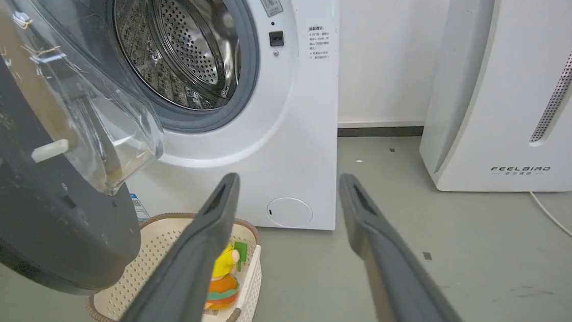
Question: In the actual world, pixel x=228, y=271 is how far from pixel x=503, y=45 in inches? Round it.
Answer: 28

Question: What distance separates pixel x=228, y=271 from the camera in inches? Round it.
Answer: 20

Question: Pixel x=178, y=58 — depth in inches? Round it.
Answer: 32

Question: Give me the depth of pixel x=322, y=288. Use inches. Round it.
Answer: 22

